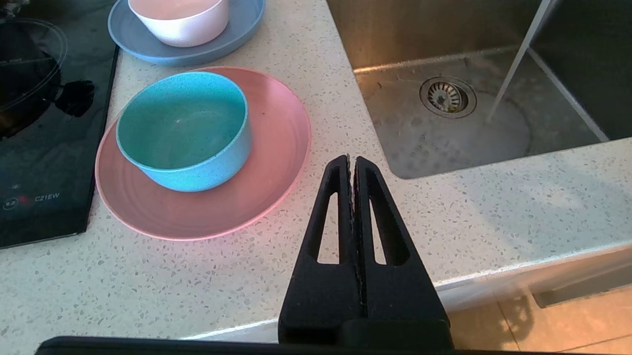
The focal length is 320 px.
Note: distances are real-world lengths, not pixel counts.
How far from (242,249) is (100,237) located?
0.132 m

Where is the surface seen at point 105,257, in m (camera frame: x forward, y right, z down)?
(0.281, -0.185, 0.066)

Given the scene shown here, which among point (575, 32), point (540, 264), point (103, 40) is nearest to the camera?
point (540, 264)

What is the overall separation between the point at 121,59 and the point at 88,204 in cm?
20.5

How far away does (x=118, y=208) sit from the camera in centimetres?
28.6

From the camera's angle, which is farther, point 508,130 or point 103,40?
point 508,130

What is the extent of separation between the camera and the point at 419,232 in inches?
11.35

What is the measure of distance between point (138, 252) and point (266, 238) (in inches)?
4.49

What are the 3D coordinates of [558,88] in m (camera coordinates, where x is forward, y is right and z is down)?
(0.682, 0.520, -0.201)

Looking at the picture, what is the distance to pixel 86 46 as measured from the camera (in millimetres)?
414

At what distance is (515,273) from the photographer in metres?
0.279

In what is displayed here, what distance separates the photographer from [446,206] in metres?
0.300

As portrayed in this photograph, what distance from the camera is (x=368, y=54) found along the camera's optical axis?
0.675 m

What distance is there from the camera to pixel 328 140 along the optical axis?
339 mm

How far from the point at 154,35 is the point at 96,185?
7.87 inches

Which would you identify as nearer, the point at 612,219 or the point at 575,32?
the point at 612,219

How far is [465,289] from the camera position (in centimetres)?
29.4
